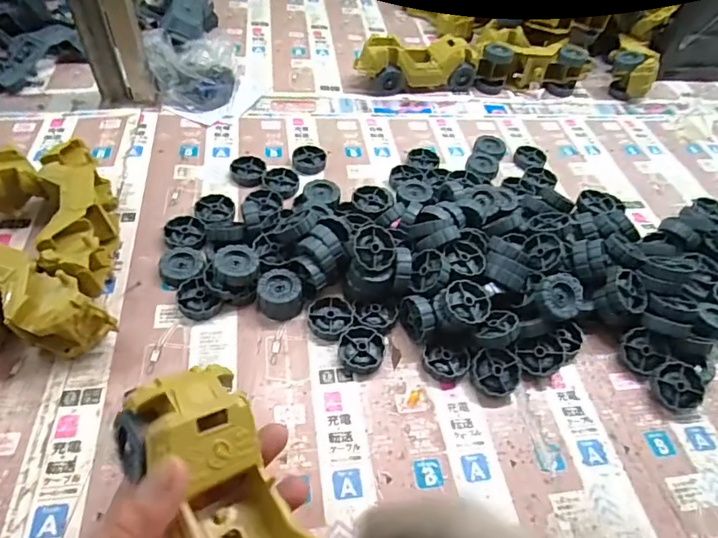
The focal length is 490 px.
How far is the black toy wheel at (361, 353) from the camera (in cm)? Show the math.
Edge pixels: (361, 325), (361, 375)
Physical size ≈ 4.2 cm
Size in pixels = 375 − 325 = 50 px
Distance from the camera = focal length × physical size ÷ size in pixels = 490 × 4.2 ÷ 50 = 41.2 cm
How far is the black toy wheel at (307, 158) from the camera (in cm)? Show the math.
Edge pixels: (291, 160), (326, 160)
Physical size ≈ 4.0 cm
Size in pixels = 326 − 291 = 35 px
Distance from the camera = focal length × physical size ÷ size in pixels = 490 × 4.0 ÷ 35 = 56.0 cm
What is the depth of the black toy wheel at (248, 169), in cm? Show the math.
Edge pixels: (229, 170), (266, 170)
Physical size ≈ 4.0 cm
Size in pixels = 266 − 229 = 37 px
Distance from the camera = focal length × physical size ÷ size in pixels = 490 × 4.0 ÷ 37 = 53.0 cm
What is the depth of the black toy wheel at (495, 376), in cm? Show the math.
Edge pixels: (470, 373), (521, 373)
Physical size ≈ 4.2 cm
Size in pixels = 521 − 470 = 51 px
Distance from the camera = focal length × physical size ÷ size in pixels = 490 × 4.2 ÷ 51 = 40.4 cm
